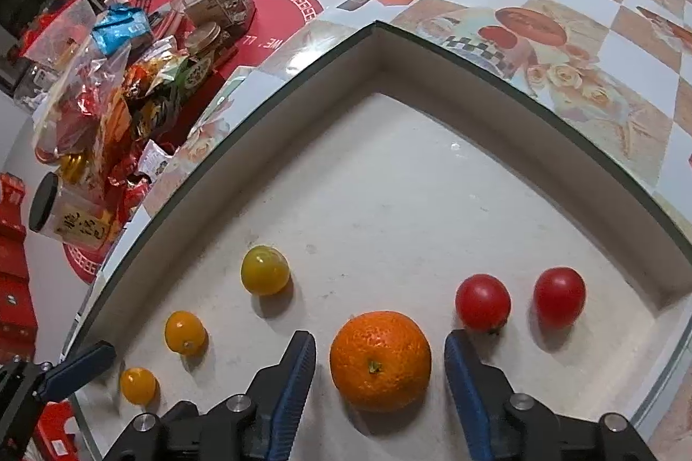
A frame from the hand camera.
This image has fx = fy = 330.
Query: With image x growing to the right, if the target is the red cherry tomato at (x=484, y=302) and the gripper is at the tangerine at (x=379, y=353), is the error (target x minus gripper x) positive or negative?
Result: positive
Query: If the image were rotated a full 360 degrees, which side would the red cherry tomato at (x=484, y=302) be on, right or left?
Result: right
